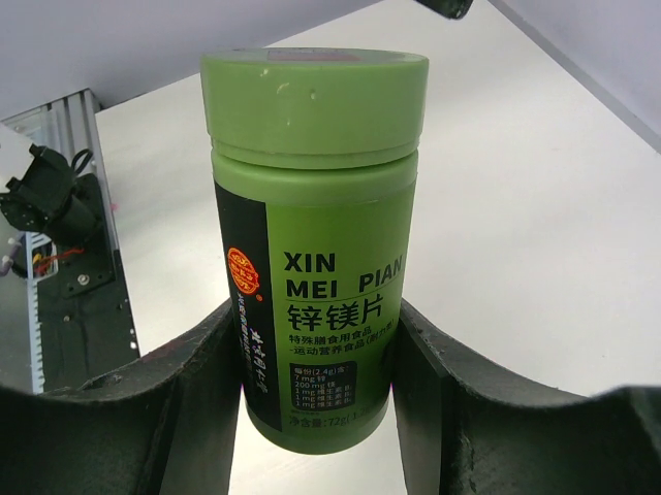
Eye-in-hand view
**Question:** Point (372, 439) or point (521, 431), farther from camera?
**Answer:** point (372, 439)

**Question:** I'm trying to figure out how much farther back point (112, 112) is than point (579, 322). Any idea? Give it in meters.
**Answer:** 0.248

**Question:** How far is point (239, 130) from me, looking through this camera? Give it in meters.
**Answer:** 0.074

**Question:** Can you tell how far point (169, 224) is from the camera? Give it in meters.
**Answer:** 0.563

